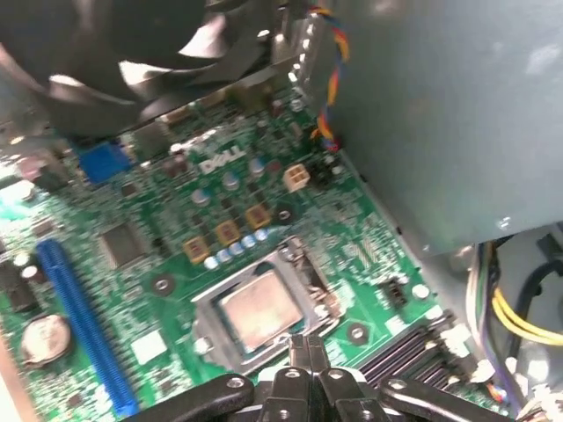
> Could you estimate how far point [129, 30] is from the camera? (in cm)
10.4 centimetres
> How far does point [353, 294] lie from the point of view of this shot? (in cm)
19.1 centimetres
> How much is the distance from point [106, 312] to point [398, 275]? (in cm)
15.2 centimetres
